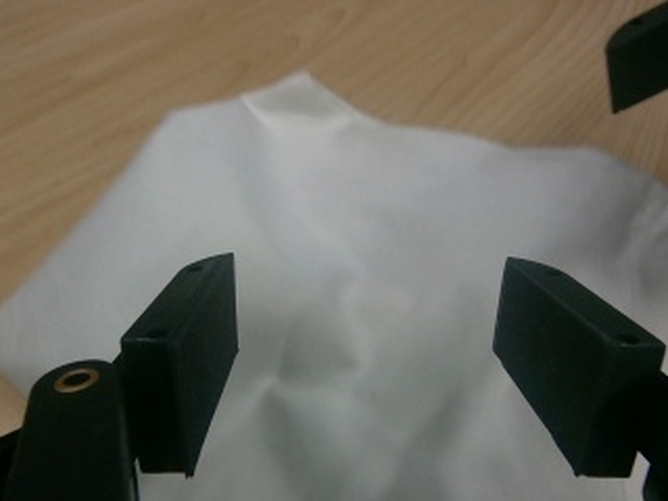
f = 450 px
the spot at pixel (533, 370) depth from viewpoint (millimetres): 79
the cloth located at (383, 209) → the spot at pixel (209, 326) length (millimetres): 91
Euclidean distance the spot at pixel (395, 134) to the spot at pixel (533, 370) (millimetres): 123
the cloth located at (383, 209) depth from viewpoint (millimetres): 157
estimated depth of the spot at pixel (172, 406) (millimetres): 65
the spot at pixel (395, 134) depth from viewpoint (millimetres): 181
